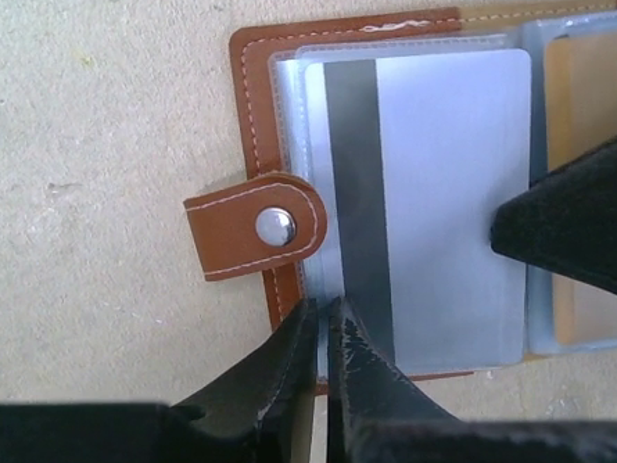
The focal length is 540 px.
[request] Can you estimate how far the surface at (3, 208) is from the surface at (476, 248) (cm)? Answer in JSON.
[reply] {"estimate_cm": 12.4}
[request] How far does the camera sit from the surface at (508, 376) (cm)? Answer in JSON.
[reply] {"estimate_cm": 16.6}
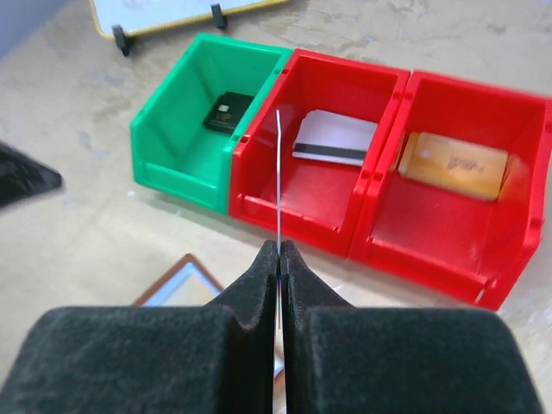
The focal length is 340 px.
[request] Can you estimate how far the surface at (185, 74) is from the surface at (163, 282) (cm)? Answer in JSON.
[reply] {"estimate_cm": 22.6}
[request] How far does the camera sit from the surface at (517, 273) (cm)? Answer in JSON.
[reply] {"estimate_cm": 23.7}
